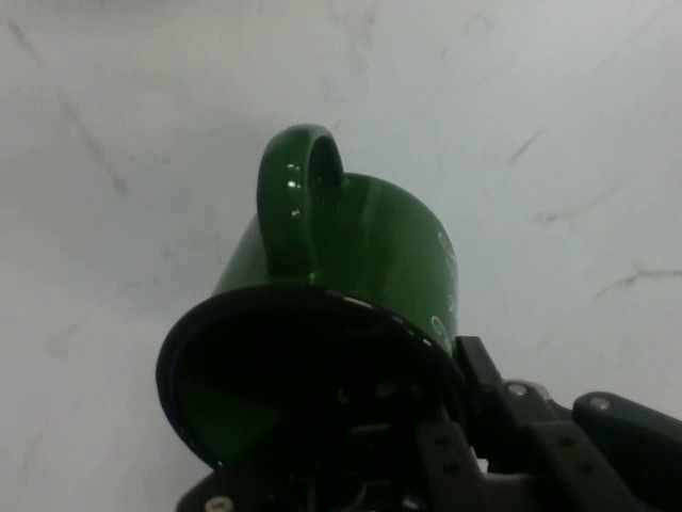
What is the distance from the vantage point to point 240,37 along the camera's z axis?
0.985 feet

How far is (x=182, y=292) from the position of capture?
11.94 inches

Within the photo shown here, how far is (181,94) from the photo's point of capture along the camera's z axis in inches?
11.91

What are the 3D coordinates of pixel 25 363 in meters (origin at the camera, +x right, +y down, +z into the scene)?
(-0.151, 0.052, 0.310)

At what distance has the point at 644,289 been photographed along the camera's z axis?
291 mm

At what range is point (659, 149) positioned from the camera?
28.8 cm

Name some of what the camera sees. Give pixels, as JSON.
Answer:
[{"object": "green mug", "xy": [352, 267]}]

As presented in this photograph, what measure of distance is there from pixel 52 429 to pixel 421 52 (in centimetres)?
24.7

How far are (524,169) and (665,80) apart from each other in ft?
0.234

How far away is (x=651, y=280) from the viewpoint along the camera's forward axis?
29.1 cm

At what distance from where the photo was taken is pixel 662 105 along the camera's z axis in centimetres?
28.7

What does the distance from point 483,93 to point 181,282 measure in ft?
0.536

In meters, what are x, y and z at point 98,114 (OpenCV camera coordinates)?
(-0.114, -0.066, 0.306)

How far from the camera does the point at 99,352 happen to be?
308 mm

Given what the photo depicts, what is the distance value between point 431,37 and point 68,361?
0.226 meters
